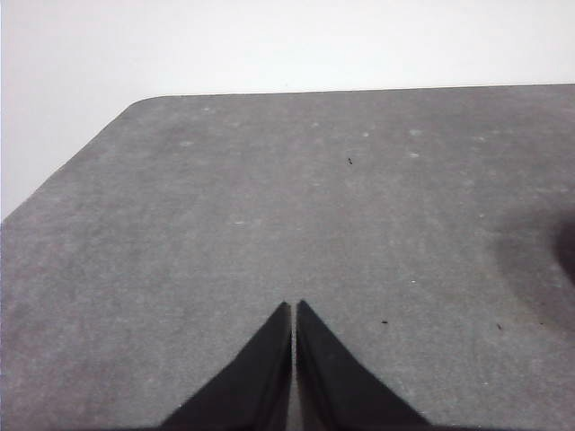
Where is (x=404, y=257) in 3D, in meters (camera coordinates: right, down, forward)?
(0.089, 0.033, 0.328)

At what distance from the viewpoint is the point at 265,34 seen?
0.653 meters

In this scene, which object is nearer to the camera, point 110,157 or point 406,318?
point 406,318

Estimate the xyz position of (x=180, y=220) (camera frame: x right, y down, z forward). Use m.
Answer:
(-0.108, 0.004, 0.385)

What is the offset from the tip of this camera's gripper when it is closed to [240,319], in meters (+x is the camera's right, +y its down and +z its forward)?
(-0.038, 0.041, 0.157)

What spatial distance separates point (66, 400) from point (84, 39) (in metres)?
0.610

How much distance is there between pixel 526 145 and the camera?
495 mm

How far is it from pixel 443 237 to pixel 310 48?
440mm

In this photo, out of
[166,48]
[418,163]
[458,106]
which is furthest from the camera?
[166,48]

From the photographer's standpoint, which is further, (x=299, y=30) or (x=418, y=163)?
(x=299, y=30)

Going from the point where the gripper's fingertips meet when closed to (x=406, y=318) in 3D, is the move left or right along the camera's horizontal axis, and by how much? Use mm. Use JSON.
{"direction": "right", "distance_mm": 75}

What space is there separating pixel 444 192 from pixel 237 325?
0.251m

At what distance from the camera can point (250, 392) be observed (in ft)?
0.250

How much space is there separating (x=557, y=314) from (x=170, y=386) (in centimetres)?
25.1

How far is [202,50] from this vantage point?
0.666 metres

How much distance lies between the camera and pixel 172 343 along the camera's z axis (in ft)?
0.870

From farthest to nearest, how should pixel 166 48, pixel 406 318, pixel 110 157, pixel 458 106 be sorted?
pixel 166 48, pixel 458 106, pixel 110 157, pixel 406 318

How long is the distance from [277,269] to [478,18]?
561mm

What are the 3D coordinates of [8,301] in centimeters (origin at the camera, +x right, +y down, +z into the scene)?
(-21.1, 6.3, 30.3)

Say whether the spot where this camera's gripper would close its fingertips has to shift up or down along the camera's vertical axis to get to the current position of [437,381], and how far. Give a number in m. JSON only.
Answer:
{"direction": "down", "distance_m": 0.065}

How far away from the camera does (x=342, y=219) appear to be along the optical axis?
377mm

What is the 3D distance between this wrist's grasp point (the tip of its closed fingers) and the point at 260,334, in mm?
25

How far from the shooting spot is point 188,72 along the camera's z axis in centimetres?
68.3

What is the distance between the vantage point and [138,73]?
0.684 meters

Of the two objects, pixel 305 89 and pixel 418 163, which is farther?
pixel 305 89

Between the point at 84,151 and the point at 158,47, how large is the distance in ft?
0.780

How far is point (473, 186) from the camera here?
1.372 feet
